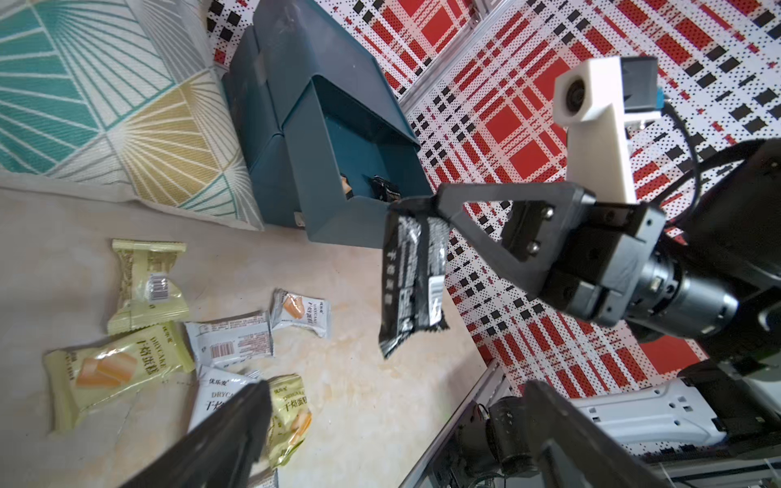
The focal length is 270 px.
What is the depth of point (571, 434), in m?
0.071
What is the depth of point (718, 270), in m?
0.170
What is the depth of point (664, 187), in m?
0.551
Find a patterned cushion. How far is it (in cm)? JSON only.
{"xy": [118, 126], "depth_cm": 20.8}
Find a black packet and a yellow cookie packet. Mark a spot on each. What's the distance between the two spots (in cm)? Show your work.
Black packet: pixel (416, 229), depth ≈ 15.3 cm
Yellow cookie packet: pixel (291, 415), depth ≈ 27.6 cm
Difference across the image ≈ 20.6 cm
Depth difference = 27.6 - 15.3 = 12.3 cm
Total distance = √(difference across the image² + depth difference²) = √(20.6² + 12.3²) = 24.0 cm
